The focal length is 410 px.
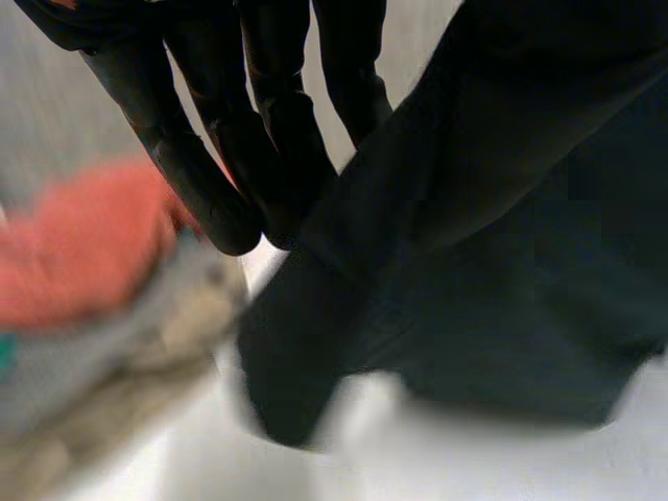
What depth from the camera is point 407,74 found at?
2.204 ft

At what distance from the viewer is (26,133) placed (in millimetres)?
584

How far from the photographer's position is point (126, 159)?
2.052 feet

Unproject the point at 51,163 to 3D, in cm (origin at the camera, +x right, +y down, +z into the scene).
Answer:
(-42.4, -13.6, 60.7)

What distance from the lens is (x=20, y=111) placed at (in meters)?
0.572

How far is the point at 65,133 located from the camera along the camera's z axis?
1.948 ft

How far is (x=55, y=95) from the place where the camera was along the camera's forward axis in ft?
1.877

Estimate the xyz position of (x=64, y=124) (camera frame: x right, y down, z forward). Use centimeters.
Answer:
(-39.3, -18.8, 58.9)

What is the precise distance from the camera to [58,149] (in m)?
0.601

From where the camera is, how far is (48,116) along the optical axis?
22.86 inches

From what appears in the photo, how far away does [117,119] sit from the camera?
60.2 cm
